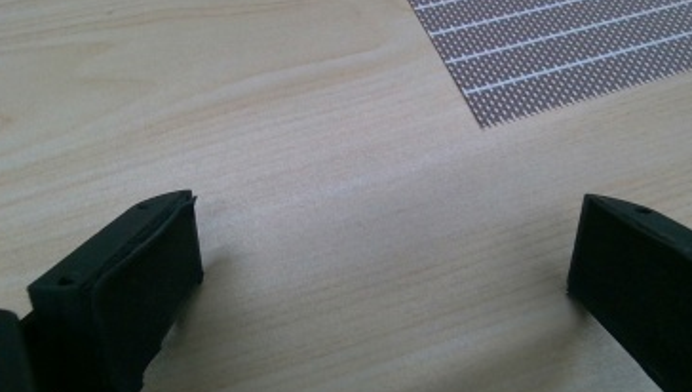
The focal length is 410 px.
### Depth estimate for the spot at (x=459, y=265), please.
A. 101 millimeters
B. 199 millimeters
A

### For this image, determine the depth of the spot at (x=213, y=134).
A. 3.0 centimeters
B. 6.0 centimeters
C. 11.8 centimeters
C

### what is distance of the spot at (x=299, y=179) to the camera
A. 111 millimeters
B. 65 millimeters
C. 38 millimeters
A

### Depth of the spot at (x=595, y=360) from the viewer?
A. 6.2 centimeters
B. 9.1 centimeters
B

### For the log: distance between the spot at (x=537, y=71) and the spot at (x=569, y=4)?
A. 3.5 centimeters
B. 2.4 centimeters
A

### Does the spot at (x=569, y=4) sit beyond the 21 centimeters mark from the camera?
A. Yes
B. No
B

